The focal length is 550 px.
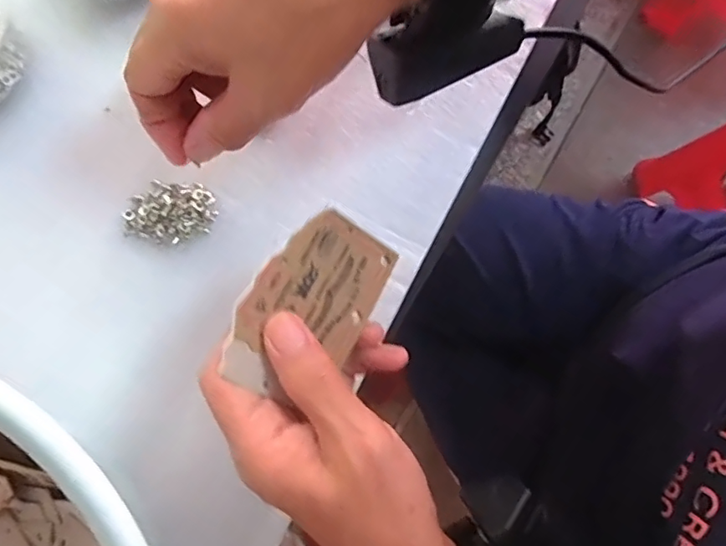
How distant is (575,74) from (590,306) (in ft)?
2.638

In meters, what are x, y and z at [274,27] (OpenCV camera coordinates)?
(-0.033, -0.093, 0.207)

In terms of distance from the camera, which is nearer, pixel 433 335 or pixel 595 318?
pixel 595 318

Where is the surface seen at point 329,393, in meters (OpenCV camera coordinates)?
(-0.014, 0.048, 0.220)

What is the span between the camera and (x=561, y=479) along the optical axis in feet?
1.440

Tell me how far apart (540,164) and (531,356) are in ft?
2.336

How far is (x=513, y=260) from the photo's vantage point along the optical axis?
473 mm

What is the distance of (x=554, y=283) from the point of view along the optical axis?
1.516ft

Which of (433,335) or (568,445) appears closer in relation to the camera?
(568,445)

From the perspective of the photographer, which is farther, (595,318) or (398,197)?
(595,318)

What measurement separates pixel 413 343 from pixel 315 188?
23.1cm

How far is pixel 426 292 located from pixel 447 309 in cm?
2.4

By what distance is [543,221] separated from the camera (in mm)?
466

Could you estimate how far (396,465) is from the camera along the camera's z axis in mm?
218

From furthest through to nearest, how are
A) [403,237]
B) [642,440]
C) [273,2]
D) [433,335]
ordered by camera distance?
[433,335]
[642,440]
[403,237]
[273,2]

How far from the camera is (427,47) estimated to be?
0.249m

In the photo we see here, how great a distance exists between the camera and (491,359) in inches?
18.97

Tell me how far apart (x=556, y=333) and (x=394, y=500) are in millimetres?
293

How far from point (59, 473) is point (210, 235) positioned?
0.149 m

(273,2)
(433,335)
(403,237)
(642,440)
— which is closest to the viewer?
(273,2)

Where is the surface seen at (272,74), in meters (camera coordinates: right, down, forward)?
(-0.036, -0.079, 0.219)

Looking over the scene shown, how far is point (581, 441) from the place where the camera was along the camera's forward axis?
0.443 m

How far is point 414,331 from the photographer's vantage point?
50.3cm
